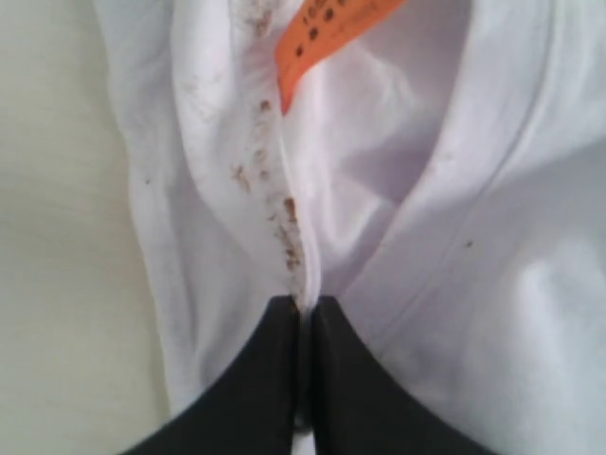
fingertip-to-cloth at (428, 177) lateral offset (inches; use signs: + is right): 1.4
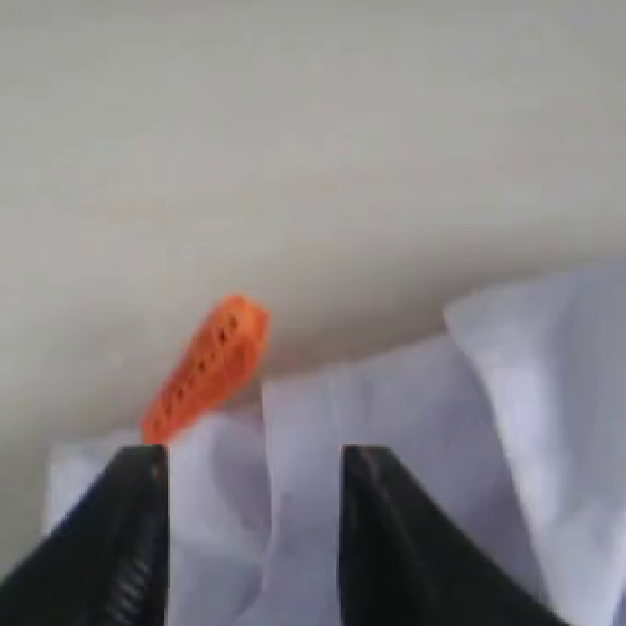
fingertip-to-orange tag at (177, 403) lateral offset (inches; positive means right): -0.9
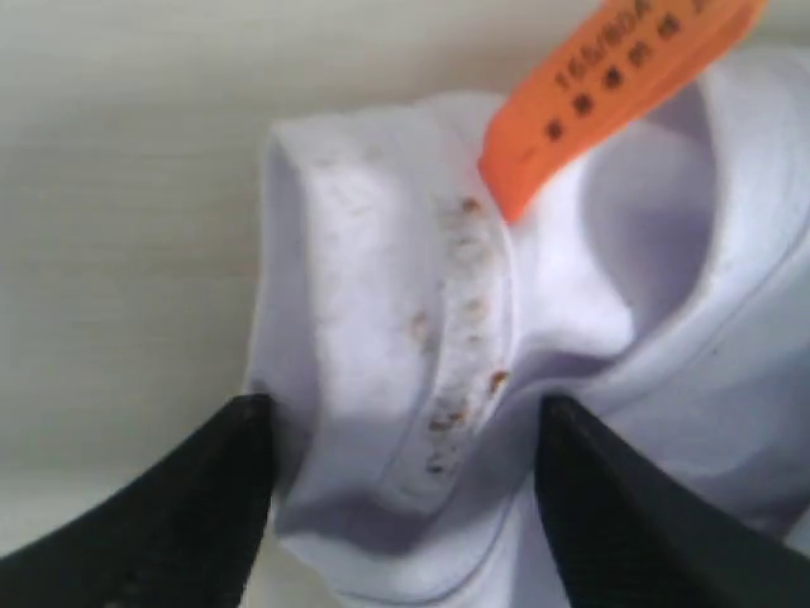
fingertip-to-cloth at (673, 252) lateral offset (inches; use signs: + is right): 1.8
